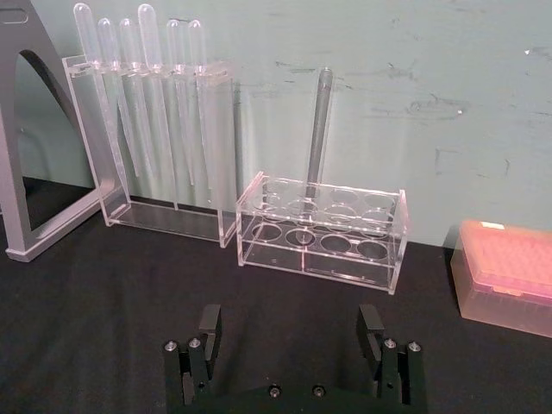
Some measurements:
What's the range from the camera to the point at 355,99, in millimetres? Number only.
327
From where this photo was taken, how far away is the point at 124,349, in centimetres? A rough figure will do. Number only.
26
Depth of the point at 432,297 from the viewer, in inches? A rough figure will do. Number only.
12
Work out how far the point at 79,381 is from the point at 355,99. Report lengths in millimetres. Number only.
325
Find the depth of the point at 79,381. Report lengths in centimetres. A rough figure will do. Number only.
23
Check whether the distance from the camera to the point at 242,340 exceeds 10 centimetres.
yes
